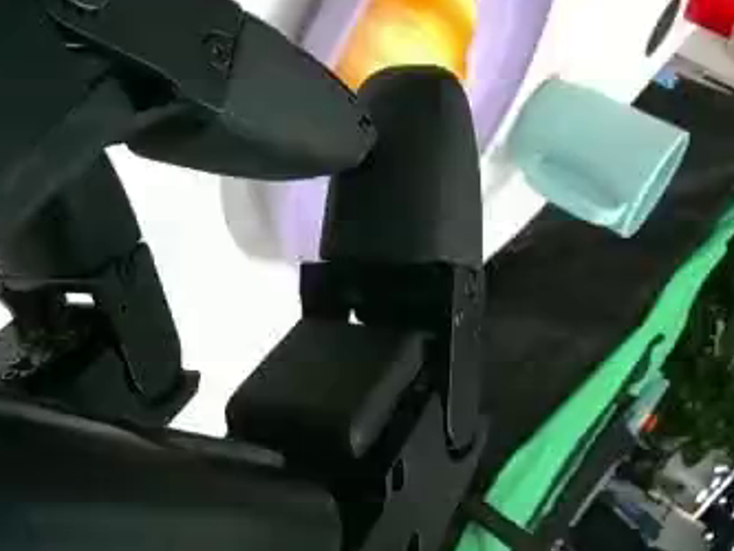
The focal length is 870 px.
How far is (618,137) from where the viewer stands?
54.3 centimetres

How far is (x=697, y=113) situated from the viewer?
1154 mm

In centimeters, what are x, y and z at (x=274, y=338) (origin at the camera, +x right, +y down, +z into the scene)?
(-4.7, 3.2, 44.0)

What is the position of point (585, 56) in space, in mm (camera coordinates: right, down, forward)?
(154, -155, 616)

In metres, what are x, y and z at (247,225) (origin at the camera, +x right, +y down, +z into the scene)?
(-0.049, -0.020, 0.354)

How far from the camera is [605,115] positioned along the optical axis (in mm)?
552

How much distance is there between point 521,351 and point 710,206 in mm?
330

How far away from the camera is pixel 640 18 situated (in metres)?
0.683

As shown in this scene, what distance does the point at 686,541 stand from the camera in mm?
4994

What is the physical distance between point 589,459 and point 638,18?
0.887 metres

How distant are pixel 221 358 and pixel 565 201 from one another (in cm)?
26.1

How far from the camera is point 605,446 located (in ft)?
4.695

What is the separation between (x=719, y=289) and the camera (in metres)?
4.162

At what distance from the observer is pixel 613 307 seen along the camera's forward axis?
1037 mm

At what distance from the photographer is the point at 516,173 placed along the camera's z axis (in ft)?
2.067
